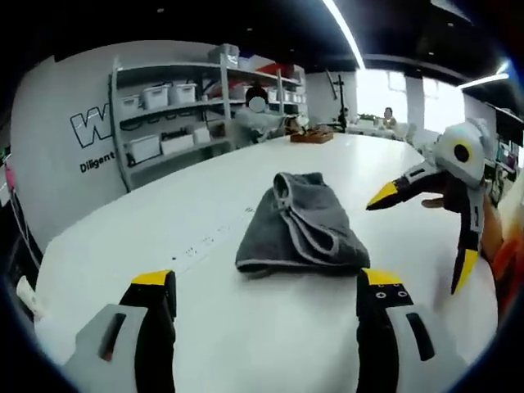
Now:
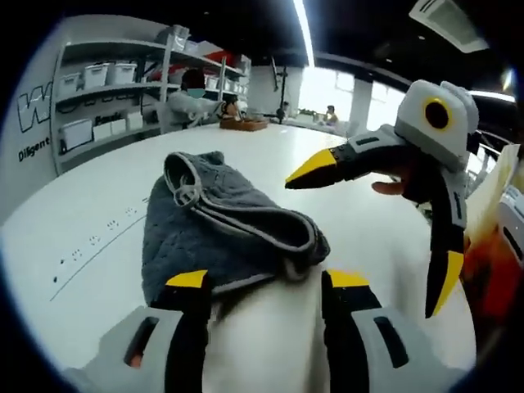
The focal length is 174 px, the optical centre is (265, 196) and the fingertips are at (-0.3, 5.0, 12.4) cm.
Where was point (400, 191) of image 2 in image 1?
[442, 205]
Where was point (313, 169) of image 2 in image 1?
[383, 197]
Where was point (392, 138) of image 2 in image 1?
[434, 168]
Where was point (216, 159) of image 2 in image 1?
[314, 179]
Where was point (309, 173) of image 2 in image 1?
[381, 199]
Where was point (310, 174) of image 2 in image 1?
[382, 200]
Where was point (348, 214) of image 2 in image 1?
[401, 222]
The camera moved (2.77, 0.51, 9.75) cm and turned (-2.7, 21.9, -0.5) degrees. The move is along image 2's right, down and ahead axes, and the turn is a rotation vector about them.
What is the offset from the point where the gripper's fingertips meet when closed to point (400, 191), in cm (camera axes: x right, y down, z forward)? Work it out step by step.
In image 1: (442, 205)
Lens distortion: too large to triangulate
Depth ≈ 16.1 cm
Right of the camera ≈ 16.2 cm
Down from the camera ≈ -0.5 cm
From the fingertips = (right, down, depth) - fingertips = (16.2, -0.5, 16.1) - (-0.3, 5.0, 12.4) = (16.5, -5.5, 3.7) cm
Between the fingers? no
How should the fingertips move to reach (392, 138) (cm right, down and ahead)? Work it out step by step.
In image 1: (434, 168)
Lens distortion: too large to triangulate
Depth ≈ 13.0 cm
Right of the camera ≈ 12.5 cm
Down from the camera ≈ -5.7 cm
From the fingertips = (right, down, depth) - fingertips = (12.5, -5.7, 13.0) - (-0.3, 5.0, 12.4) = (12.8, -10.7, 0.6) cm
Between the fingers? no
